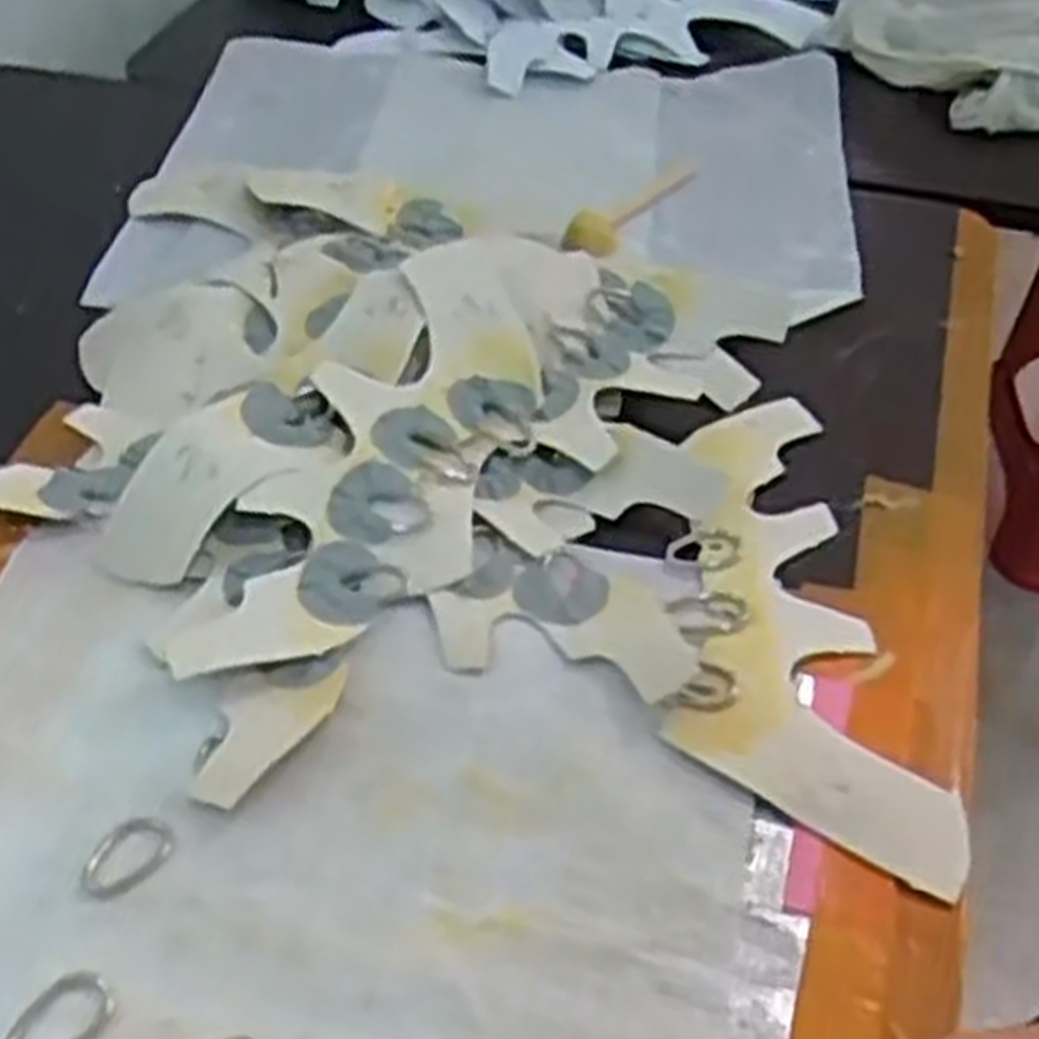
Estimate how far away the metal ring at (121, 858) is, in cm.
40.2
